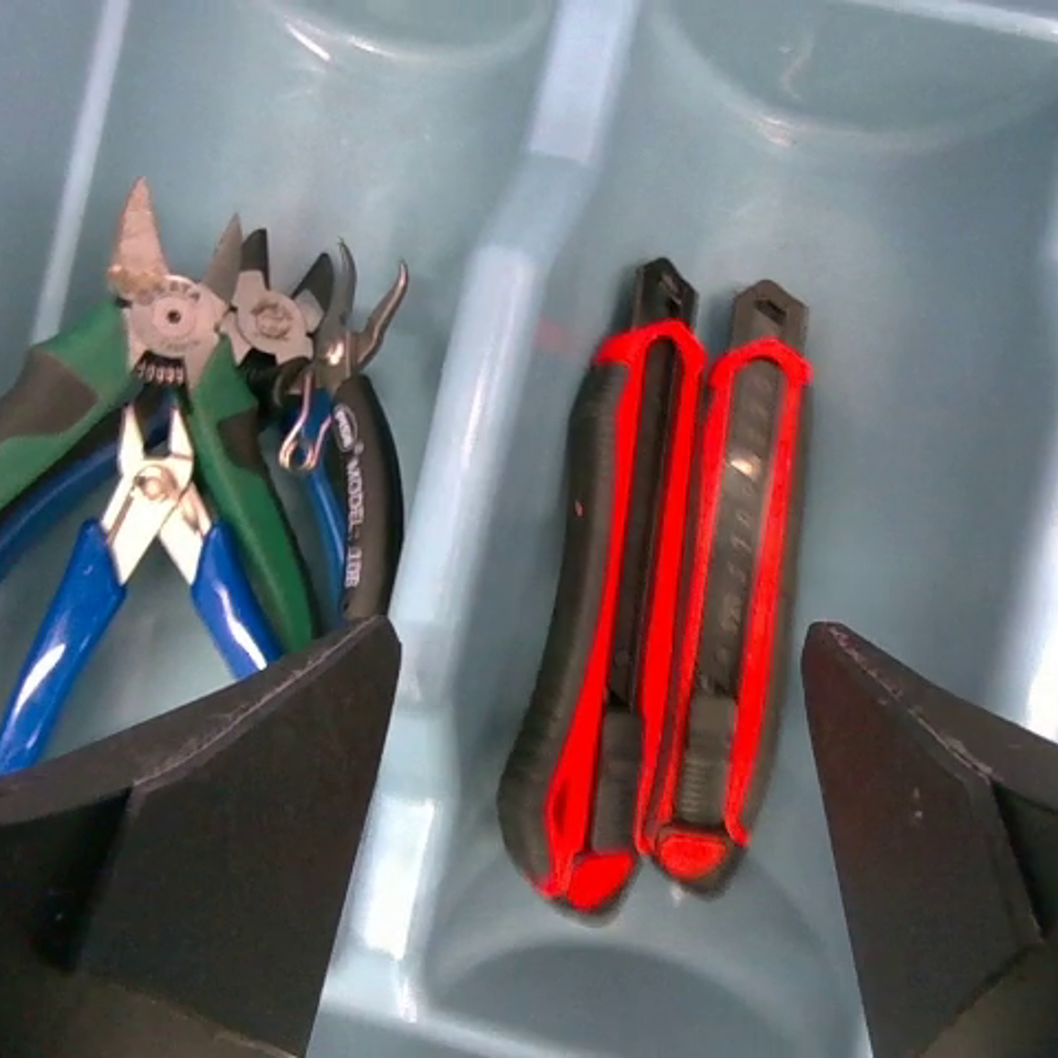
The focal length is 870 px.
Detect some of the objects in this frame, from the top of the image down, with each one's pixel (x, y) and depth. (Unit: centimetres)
- red black utility knife: [719, 735]; 21.7 cm
- red black utility knife: [583, 752]; 19.5 cm

